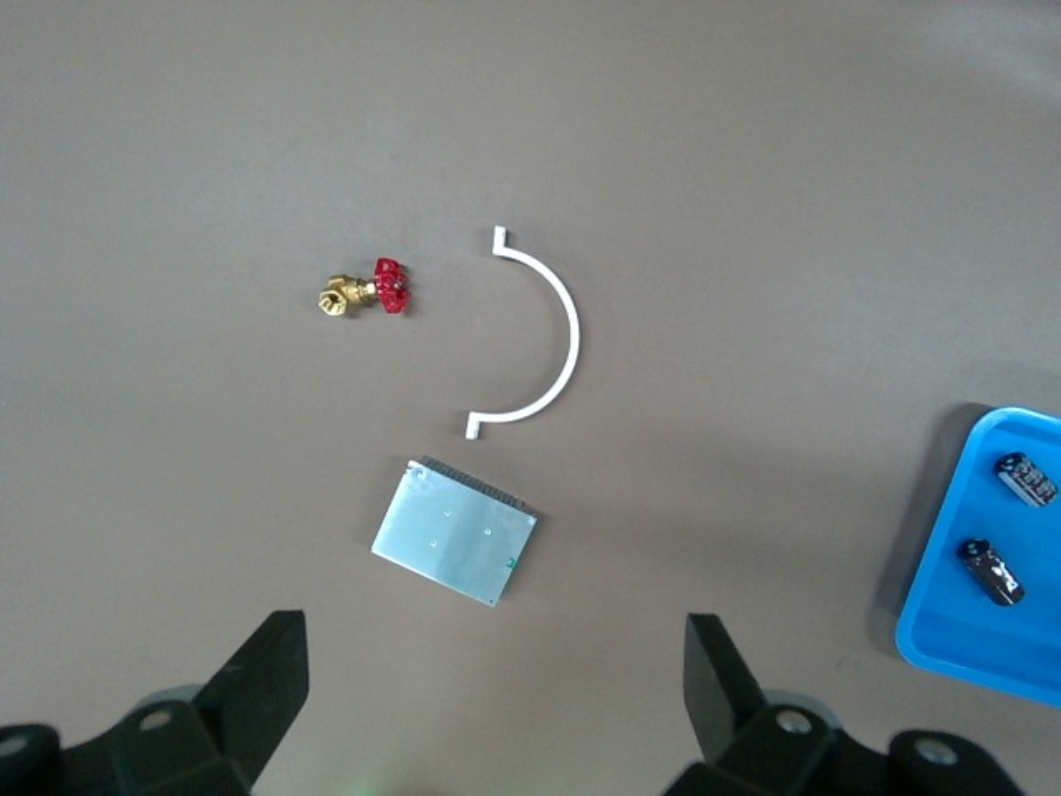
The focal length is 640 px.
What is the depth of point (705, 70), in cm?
57.7
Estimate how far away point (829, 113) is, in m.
0.578
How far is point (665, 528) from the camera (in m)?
0.631
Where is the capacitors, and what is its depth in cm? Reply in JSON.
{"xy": [998, 567], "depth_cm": 59.3}
